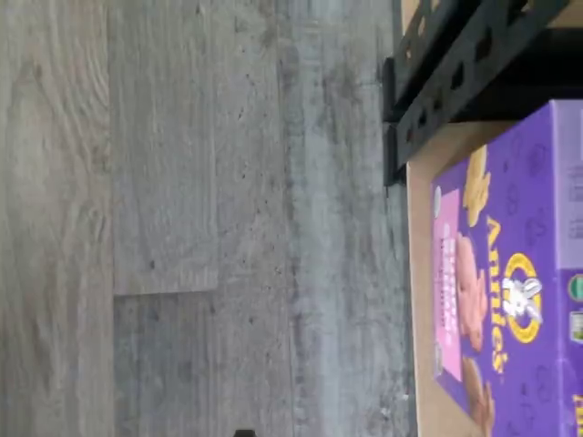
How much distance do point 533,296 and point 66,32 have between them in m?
0.430

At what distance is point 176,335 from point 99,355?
0.063 metres

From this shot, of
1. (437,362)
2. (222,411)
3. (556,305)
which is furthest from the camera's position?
(222,411)

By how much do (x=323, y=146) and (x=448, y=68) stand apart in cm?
19.5

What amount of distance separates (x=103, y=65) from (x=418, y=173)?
27.8 cm

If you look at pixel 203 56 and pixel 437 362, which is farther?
pixel 203 56

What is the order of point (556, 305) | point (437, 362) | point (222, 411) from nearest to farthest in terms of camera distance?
point (556, 305)
point (437, 362)
point (222, 411)

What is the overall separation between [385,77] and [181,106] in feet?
0.563

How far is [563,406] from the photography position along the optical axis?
0.182 metres

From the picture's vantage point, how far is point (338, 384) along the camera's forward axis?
1.462 feet

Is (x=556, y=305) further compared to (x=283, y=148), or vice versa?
(x=283, y=148)

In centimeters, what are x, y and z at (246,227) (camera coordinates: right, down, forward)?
(-4.4, -0.1, 45.5)

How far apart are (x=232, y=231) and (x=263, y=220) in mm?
27

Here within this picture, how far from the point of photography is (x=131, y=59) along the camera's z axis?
465 mm

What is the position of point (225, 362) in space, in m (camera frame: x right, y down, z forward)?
(-0.060, 0.109, 0.445)

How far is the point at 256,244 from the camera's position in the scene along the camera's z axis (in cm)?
45.4

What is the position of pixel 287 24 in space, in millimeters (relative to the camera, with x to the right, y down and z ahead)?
(-10, -174, 469)

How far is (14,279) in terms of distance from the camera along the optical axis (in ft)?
1.477

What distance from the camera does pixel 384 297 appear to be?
1.484ft

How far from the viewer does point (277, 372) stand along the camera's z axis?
0.445 m

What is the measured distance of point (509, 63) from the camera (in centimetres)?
19.9

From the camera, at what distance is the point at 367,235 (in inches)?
17.97

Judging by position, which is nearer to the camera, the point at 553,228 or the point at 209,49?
the point at 553,228
